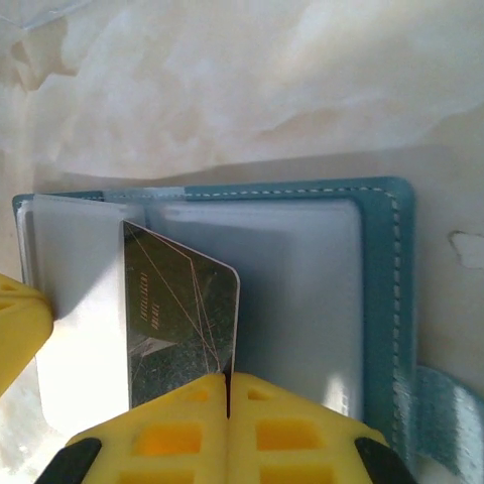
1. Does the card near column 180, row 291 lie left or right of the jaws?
Left
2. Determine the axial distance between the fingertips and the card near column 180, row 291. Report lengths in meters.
0.024 m
